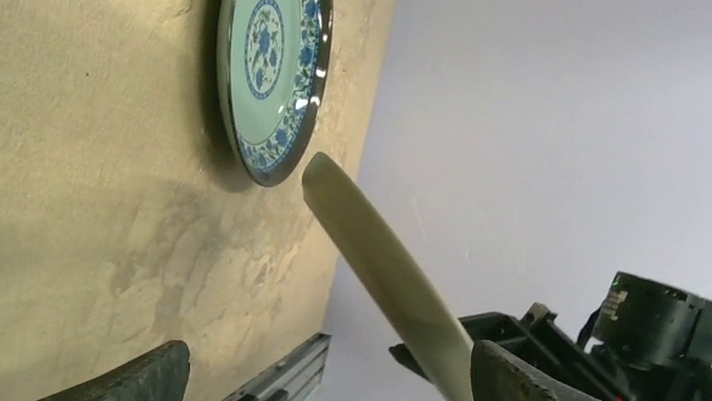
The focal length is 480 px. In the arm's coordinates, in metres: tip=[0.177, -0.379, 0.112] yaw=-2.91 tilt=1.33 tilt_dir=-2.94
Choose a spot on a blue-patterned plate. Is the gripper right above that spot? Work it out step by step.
Blue-patterned plate: at (274, 16)
Spot straight below the gripper: (47, 289)
Error right in the picture ≈ 0.195 m
Error up in the picture ≈ 0.018 m
Picture right, in the arm's axes = (cos(yaw), sin(yaw)) = (cos(-2.91), sin(-2.91)) = (-0.973, -0.230)
Picture up, in the arm's axes = (-sin(yaw), cos(yaw)) = (0.230, -0.973)
Move = error right × picture right + error up × picture up = 0.195 × (-0.973, -0.230) + 0.018 × (0.230, -0.973) = (-0.186, -0.062) m
Goal = tip + move = (0.177, -0.379) + (-0.186, -0.062) = (-0.009, -0.441) m
Length of the move = √((-0.186)² + (-0.062)²) = 0.196 m
Lined up (within 0.02 m)? 0.196 ≥ 0.02, so no
